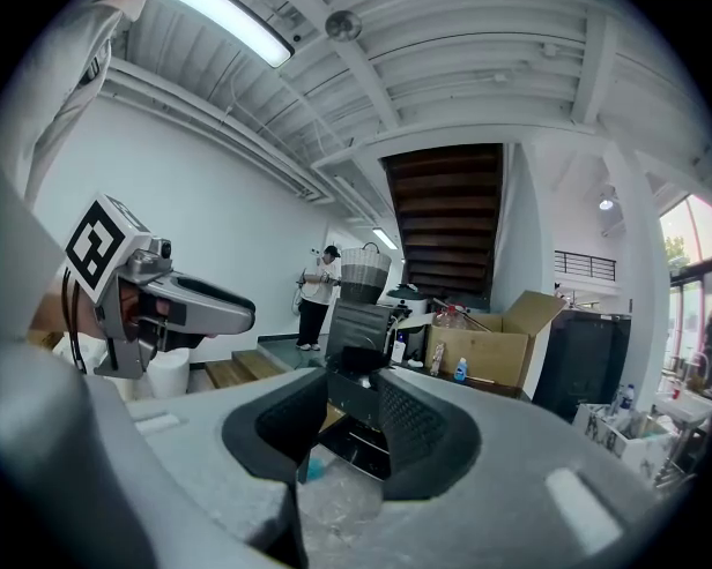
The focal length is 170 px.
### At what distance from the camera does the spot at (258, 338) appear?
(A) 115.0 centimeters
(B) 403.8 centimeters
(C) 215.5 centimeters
C

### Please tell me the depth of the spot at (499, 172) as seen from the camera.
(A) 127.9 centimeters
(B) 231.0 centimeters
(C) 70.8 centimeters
A

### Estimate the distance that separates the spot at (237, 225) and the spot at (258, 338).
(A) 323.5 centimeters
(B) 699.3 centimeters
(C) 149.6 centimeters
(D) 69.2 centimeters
C

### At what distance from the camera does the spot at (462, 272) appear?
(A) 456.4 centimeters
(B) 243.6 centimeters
B

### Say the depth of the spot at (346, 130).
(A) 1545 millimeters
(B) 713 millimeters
A

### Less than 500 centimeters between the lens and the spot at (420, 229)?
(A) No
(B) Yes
B

